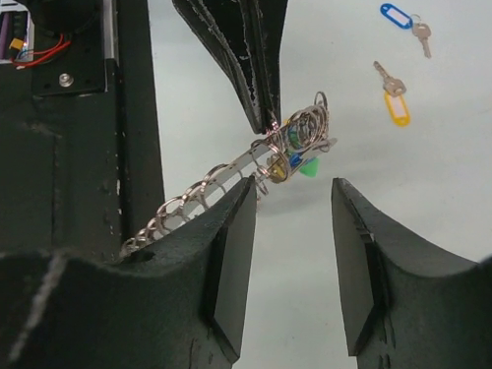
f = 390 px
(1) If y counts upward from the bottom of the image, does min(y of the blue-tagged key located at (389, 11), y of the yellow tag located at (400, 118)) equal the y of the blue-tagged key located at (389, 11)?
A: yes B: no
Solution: B
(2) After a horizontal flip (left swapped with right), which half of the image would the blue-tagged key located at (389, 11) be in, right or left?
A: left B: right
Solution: A
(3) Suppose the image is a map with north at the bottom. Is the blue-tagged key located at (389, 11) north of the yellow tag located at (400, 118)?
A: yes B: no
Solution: B
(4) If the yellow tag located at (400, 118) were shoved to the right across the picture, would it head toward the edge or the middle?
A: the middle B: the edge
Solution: B
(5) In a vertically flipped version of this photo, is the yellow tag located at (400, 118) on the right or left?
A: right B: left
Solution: A
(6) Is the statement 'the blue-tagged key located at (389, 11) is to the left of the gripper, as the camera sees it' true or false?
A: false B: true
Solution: A
